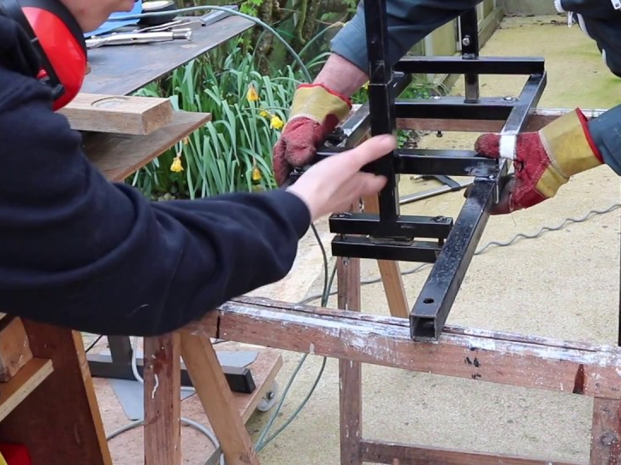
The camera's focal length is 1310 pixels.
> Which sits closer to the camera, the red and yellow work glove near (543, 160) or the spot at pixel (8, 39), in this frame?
the spot at pixel (8, 39)
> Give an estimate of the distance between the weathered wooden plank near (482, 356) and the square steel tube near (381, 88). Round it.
0.5 m
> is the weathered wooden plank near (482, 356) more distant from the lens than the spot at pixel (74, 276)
yep
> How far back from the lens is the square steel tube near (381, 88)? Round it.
2.2 m
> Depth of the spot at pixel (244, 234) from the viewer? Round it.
1.7 m
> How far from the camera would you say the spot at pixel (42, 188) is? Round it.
1.5 m
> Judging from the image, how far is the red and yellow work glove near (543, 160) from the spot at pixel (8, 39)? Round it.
1.1 m
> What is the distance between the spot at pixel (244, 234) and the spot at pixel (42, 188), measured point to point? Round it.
0.3 m
